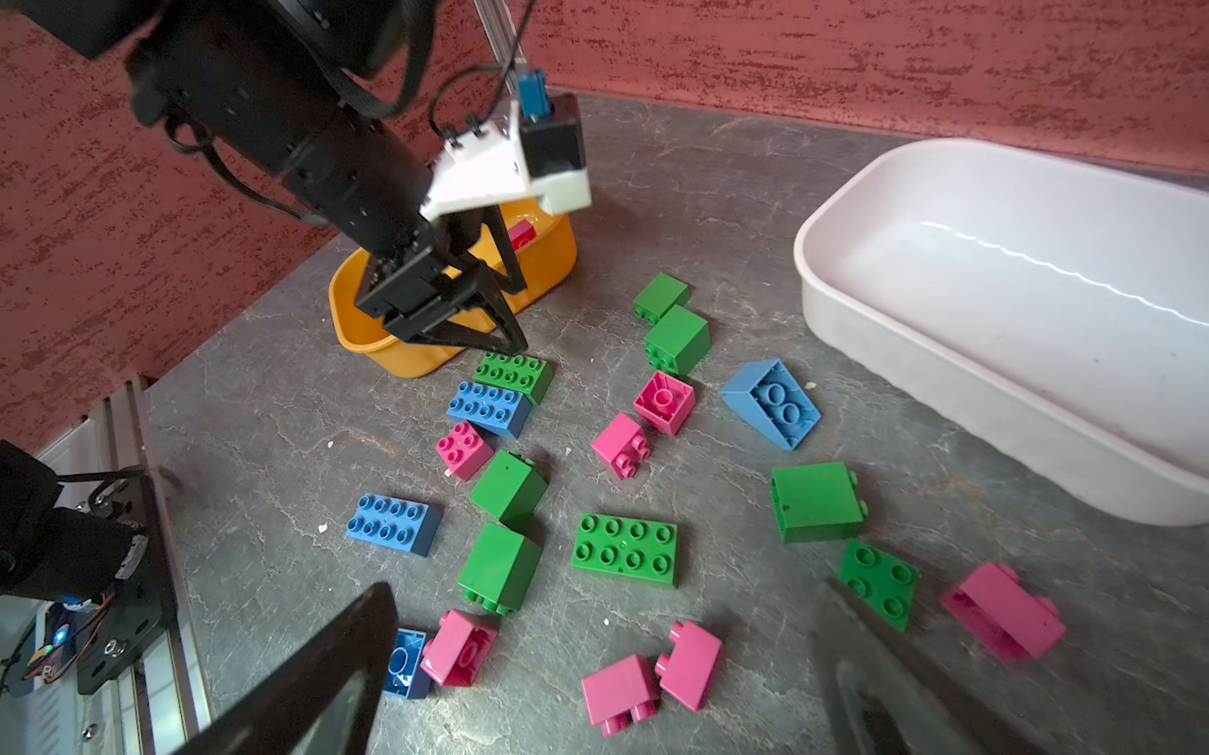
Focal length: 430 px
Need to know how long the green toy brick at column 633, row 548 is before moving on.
6.2 cm
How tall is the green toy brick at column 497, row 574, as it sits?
3.2 cm
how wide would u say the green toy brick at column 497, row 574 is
4.2 cm
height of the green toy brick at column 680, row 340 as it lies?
3.1 cm
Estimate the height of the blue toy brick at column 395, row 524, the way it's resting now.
2.2 cm
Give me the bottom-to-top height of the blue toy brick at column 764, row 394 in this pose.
3.9 cm
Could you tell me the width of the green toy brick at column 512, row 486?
4.3 cm
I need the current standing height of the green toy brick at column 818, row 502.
3.1 cm
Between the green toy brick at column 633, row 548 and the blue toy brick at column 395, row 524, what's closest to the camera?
the green toy brick
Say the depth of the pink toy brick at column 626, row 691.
21.0 cm
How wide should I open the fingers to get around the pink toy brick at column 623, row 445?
3.1 cm
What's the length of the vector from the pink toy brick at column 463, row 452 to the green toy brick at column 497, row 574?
10.2 cm
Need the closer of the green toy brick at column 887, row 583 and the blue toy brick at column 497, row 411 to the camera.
the green toy brick
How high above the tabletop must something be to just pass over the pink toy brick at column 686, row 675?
3.2 cm
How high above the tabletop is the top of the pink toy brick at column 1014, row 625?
3.1 cm
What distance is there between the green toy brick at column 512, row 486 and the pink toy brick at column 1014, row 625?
26.3 cm
